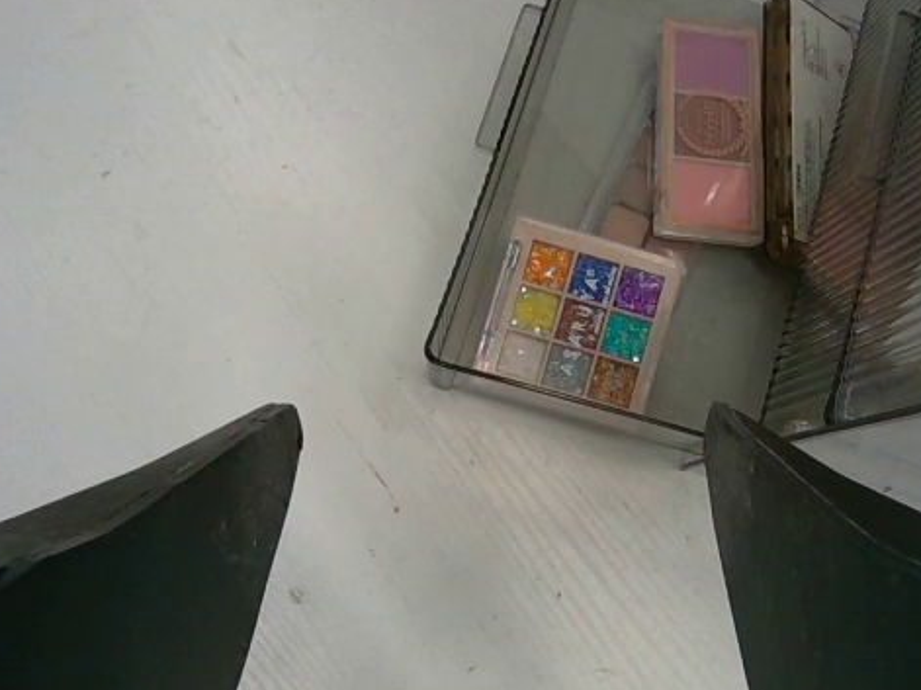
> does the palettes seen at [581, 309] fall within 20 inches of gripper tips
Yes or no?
Yes
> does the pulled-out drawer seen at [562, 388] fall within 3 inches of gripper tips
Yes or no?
No
